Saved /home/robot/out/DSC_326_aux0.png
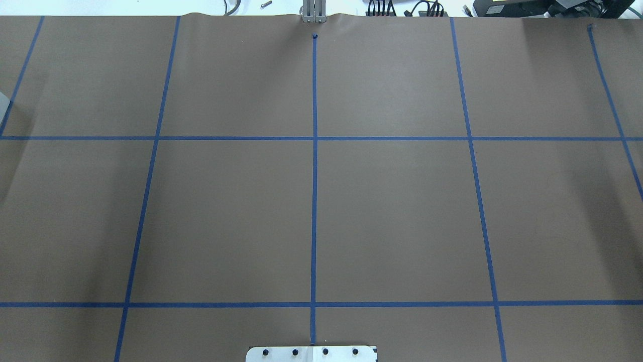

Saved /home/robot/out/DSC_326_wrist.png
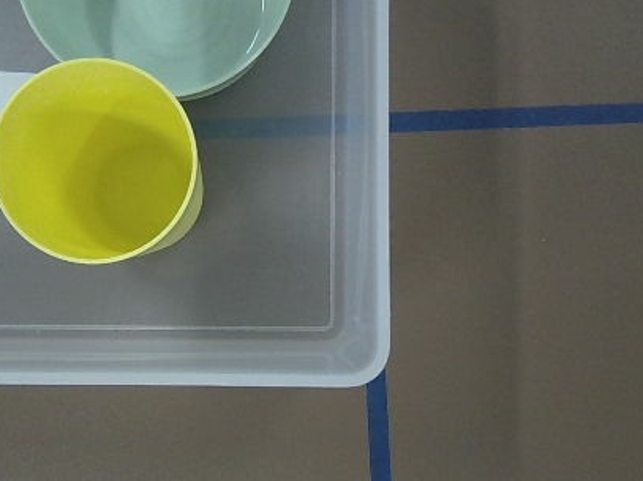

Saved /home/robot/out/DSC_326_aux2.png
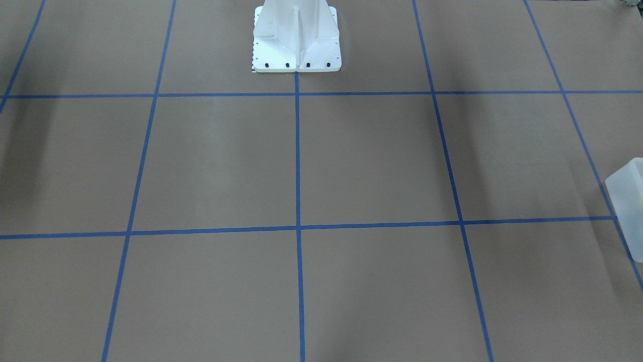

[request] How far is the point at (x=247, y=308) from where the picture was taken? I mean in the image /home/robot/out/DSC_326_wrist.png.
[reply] ~356 mm
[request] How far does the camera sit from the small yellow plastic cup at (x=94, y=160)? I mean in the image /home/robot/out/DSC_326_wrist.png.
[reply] ~348 mm
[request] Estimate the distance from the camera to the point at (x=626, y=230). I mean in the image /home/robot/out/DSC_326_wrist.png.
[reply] ~364 mm
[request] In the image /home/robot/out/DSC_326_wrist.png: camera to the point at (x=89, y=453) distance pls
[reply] ~349 mm
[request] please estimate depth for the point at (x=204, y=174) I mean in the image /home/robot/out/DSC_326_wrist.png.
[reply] ~362 mm
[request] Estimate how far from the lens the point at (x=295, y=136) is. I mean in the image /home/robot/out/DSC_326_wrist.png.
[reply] ~365 mm
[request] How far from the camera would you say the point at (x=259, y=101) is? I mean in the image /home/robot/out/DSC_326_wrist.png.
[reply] ~366 mm
